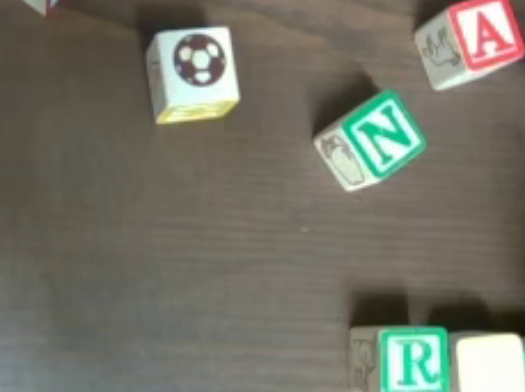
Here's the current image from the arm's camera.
Holding the camera still, in which sideways direction must the wooden block seen at (x=372, y=143) be moved to be centred in the image?
Answer: Left
is a 20 millimetres opening between the fingers wide enough for the wooden block seen at (x=372, y=143)?
Answer: Nope
